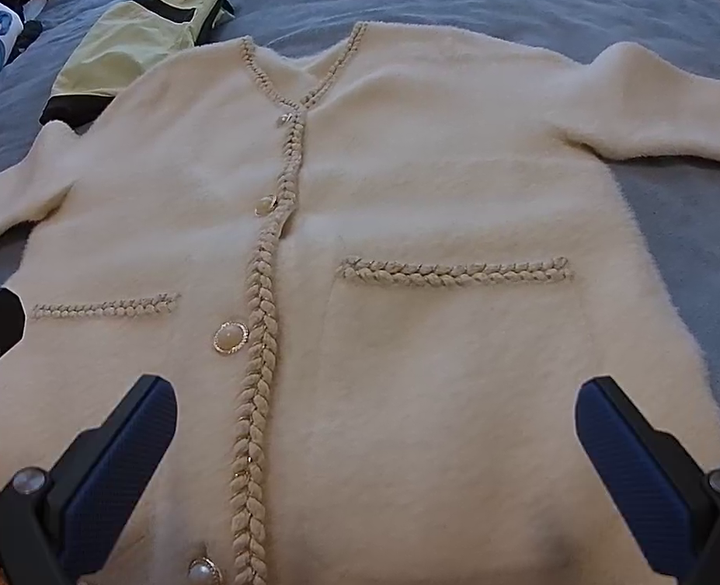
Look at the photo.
**Question:** What's the z-distance of the spot at pixel (x=584, y=579) from the camera? (Unit: millimeters) Number only.
**Answer:** 176

**Question:** Depth of the spot at pixel (x=582, y=12) from the viewer? (Unit: millimeters) Number only.
**Answer:** 519

**Question:** Is the fluffy cream cardigan at (x=391, y=188) nearer to the camera than the folded pale green garment at (x=134, y=47), or the other way round?
**Answer:** fluffy cream cardigan

**Question:** Figure out the depth difference between the spot at pixel (x=380, y=57) and the closer spot at pixel (x=528, y=409)
(Unit: millimeters) Number only.
**Answer:** 266

**Question:** Need depth of the spot at pixel (x=227, y=396) from the camera. (Unit: millimeters) Number only.
**Answer:** 245

**Question:** The spot at pixel (x=585, y=48) is how far from the camera? (Unit: millimeters) Number only.
**Answer:** 462

